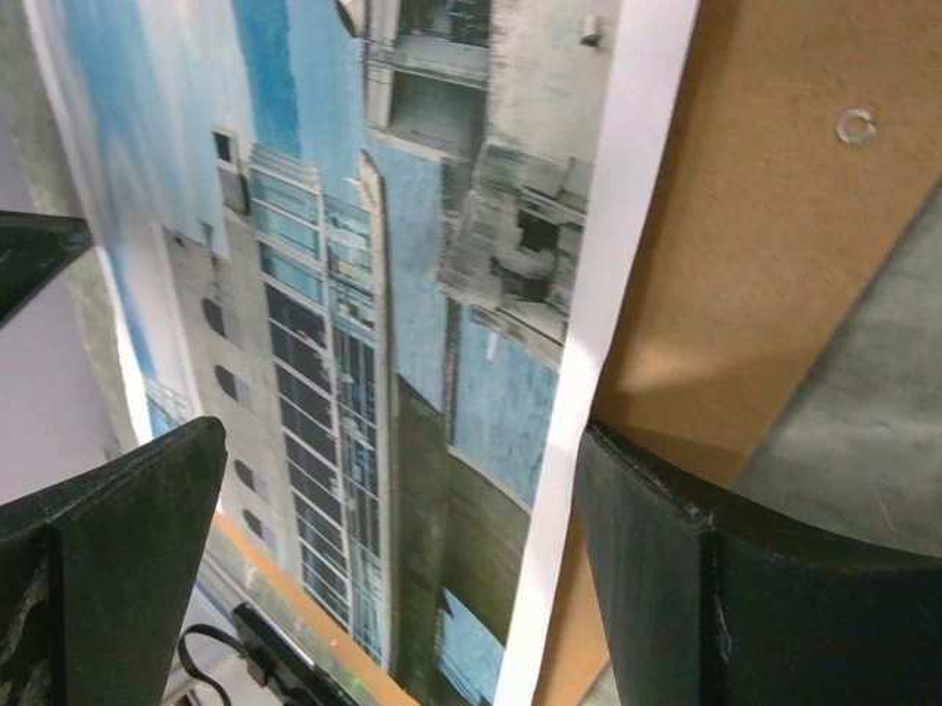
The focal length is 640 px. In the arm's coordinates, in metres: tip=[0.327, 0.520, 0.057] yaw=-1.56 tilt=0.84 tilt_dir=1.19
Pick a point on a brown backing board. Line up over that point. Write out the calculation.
Brown backing board: pixel (785, 206)
Where the gripper would land: (489, 374)
Offset right in the image ≈ 0.057 m
Offset up in the image ≈ 0.059 m
Image right, in the arm's axes = (cos(yaw), sin(yaw)) = (cos(-1.56), sin(-1.56)) = (0.011, -1.000)
Image up, in the arm's axes = (-sin(yaw), cos(yaw)) = (1.000, 0.011)
Move = offset right * image right + offset up * image up = 0.057 * (0.011, -1.000) + 0.059 * (1.000, 0.011) = (0.060, -0.056) m
Goal = tip + move = (0.327, 0.520) + (0.060, -0.056) = (0.387, 0.464) m
Distance to move = sqrt(0.060^2 + (-0.056)^2) = 0.082 m
Lined up to begin with (within 0.02 m)? 0.082 >= 0.02, so no
